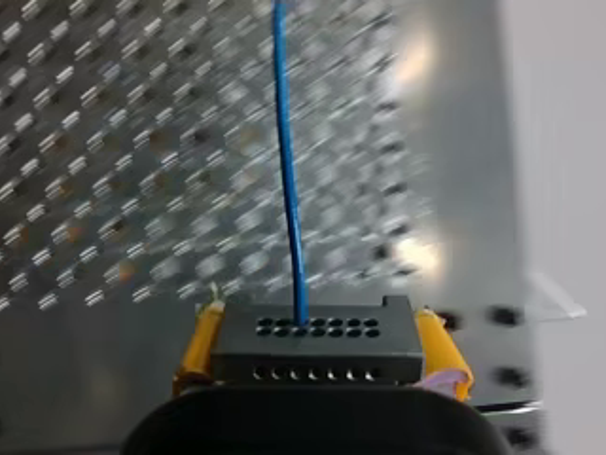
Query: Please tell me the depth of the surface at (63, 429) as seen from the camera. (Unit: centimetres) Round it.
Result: approx. 25 cm
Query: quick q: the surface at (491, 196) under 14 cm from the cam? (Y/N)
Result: N
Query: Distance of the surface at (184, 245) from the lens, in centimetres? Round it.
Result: approx. 26 cm
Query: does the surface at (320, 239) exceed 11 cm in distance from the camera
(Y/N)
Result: Y
